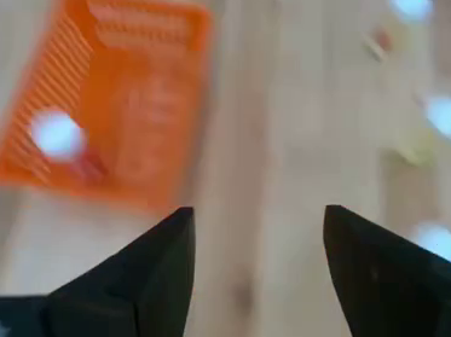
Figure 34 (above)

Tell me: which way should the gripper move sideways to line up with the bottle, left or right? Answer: left
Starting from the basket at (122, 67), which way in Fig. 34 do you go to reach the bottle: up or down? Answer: down
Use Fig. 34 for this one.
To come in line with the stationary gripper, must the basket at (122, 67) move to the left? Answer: no
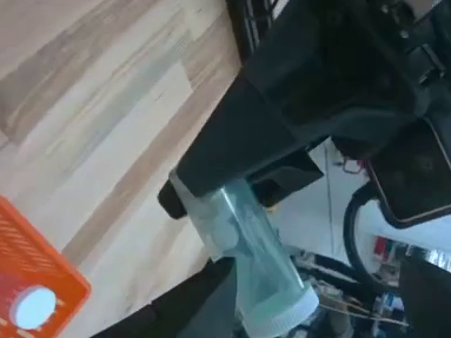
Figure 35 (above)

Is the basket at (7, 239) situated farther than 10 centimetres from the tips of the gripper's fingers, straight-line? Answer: yes
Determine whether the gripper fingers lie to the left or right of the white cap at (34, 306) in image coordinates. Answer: right
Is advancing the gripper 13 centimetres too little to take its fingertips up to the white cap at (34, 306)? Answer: no
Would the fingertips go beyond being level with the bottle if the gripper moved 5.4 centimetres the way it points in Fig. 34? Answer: no
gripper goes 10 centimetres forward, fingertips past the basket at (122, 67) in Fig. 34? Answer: no
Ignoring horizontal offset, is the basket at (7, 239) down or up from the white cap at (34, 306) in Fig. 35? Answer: up
